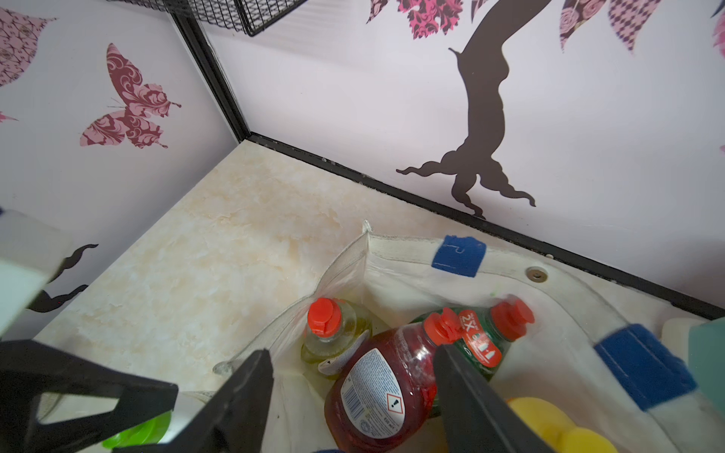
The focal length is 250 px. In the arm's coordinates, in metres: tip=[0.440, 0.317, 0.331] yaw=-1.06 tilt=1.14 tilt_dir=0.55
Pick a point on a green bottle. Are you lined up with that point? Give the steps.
Green bottle: at (494, 326)
Going straight down, the gripper lands at: (372, 411)
Gap right in the picture ~ 0.120 m
Gap up in the picture ~ 0.057 m
Picture right, in the arm's axes = (cos(yaw), sin(yaw)) = (cos(-1.06), sin(-1.06)) = (0.489, -0.872)
Picture up, in the arm's axes = (-sin(yaw), cos(yaw)) = (0.872, 0.489)
Move = gap right * picture right + gap up * picture up = 0.120 * (0.489, -0.872) + 0.057 * (0.872, 0.489) = (0.108, -0.077) m
Goal = tip + move = (0.440, 0.317) + (0.108, -0.077) = (0.548, 0.240) m
Length of the move = sqrt(0.108**2 + (-0.077)**2) = 0.133 m
Lined up (within 0.02 m)? 0.133 >= 0.02, so no
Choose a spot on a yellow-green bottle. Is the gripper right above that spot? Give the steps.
Yellow-green bottle: at (338, 329)
Going straight down, the gripper lands at: (372, 411)
Gap right in the picture ~ -0.025 m
Gap up in the picture ~ 0.051 m
Picture right, in the arm's axes = (cos(yaw), sin(yaw)) = (cos(-1.06), sin(-1.06)) = (0.489, -0.872)
Picture up, in the arm's axes = (-sin(yaw), cos(yaw)) = (0.872, 0.489)
Move = gap right * picture right + gap up * picture up = -0.025 * (0.489, -0.872) + 0.051 * (0.872, 0.489) = (0.032, 0.047) m
Goal = tip + move = (0.440, 0.317) + (0.032, 0.047) = (0.472, 0.364) m
Length of the move = sqrt(0.032**2 + 0.047**2) = 0.057 m
Lined up (within 0.02 m)? 0.057 >= 0.02, so no
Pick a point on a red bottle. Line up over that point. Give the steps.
Red bottle: at (378, 401)
Going straight down, the gripper lands at: (372, 411)
Gap right in the picture ~ 0.008 m
Gap up in the picture ~ 0.007 m
Picture right, in the arm's axes = (cos(yaw), sin(yaw)) = (cos(-1.06), sin(-1.06)) = (0.489, -0.872)
Picture up, in the arm's axes = (-sin(yaw), cos(yaw)) = (0.872, 0.489)
Move = gap right * picture right + gap up * picture up = 0.008 * (0.489, -0.872) + 0.007 * (0.872, 0.489) = (0.010, -0.004) m
Goal = tip + move = (0.440, 0.317) + (0.010, -0.004) = (0.450, 0.313) m
Length of the move = sqrt(0.010**2 + (-0.004)**2) = 0.011 m
Lined up to begin with (within 0.02 m)? 0.011 < 0.02, so yes
